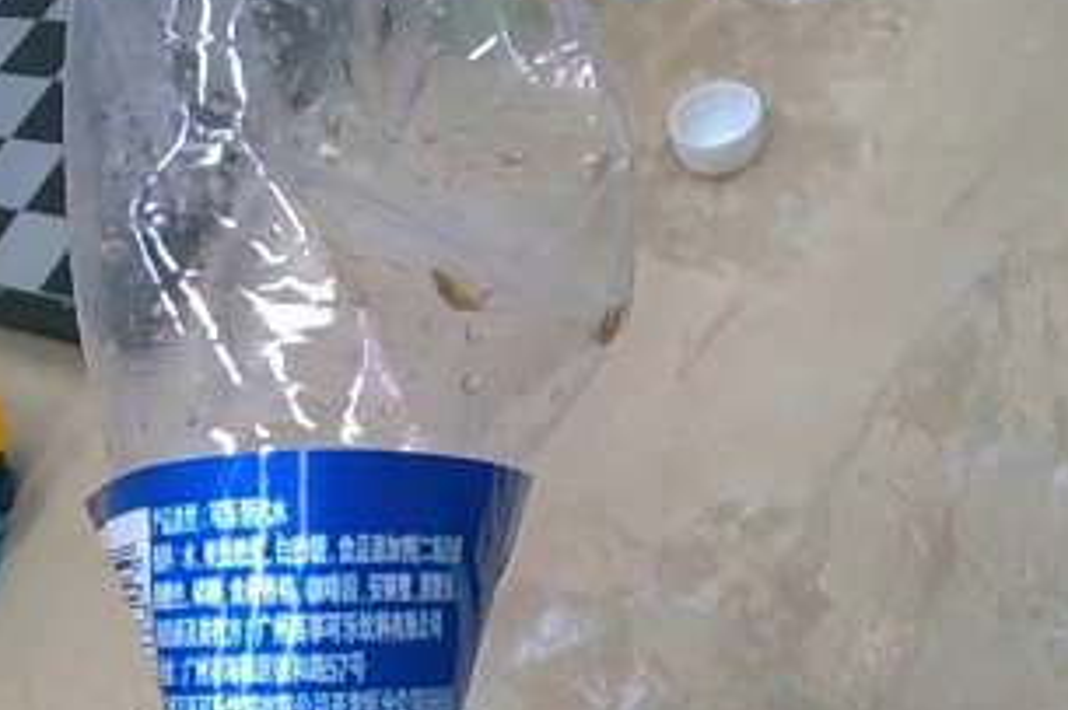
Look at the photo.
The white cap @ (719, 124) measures 3 cm across.
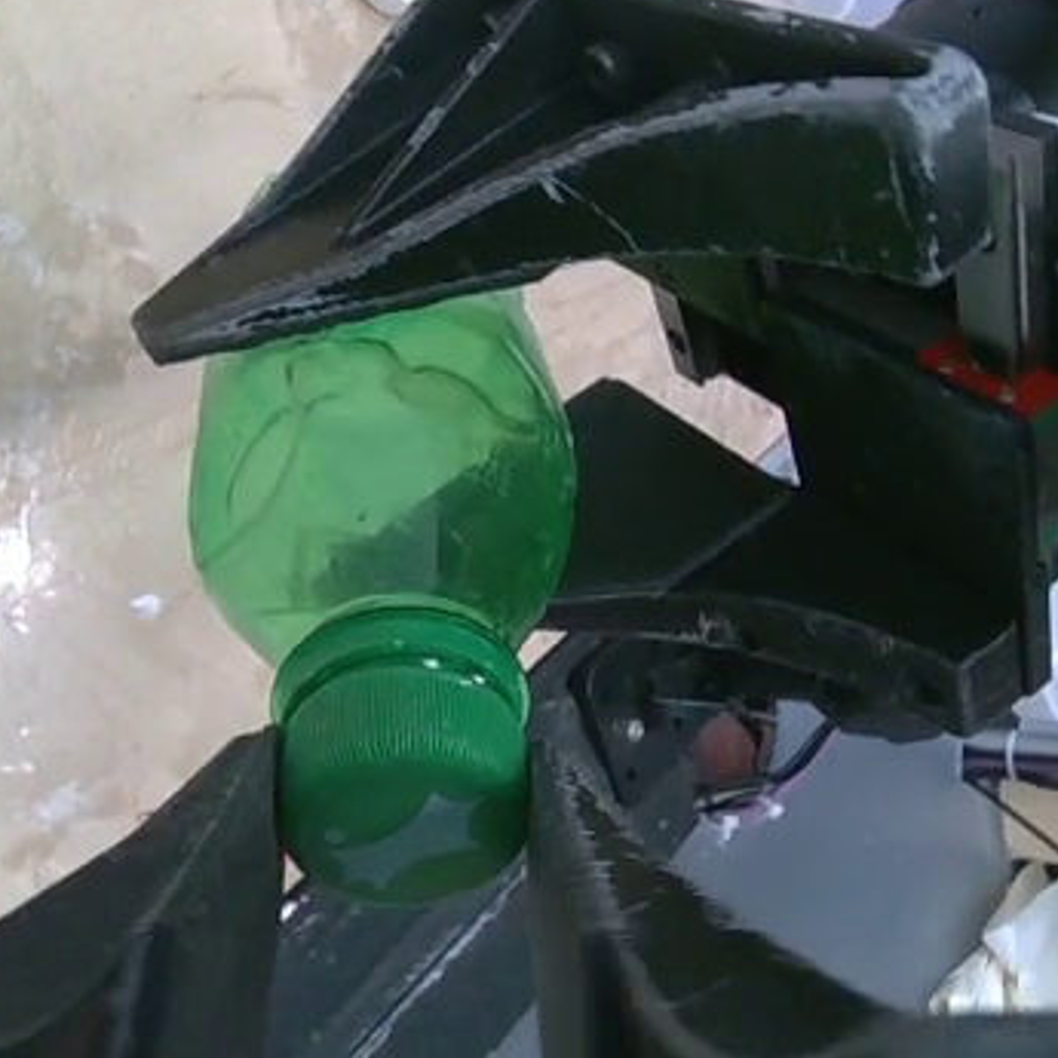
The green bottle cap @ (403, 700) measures 3 cm across.
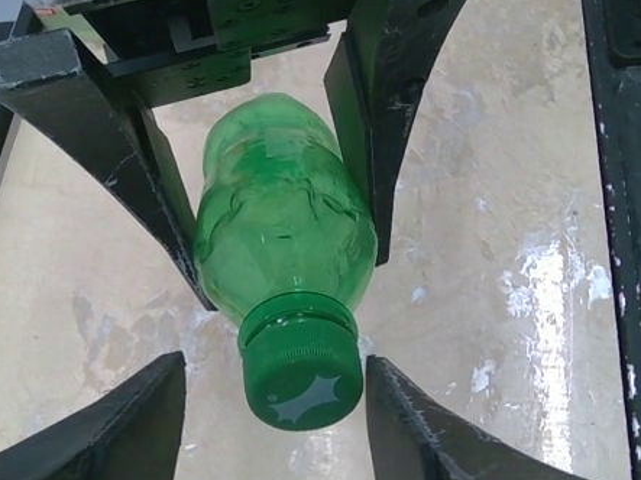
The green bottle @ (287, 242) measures 6 cm across.
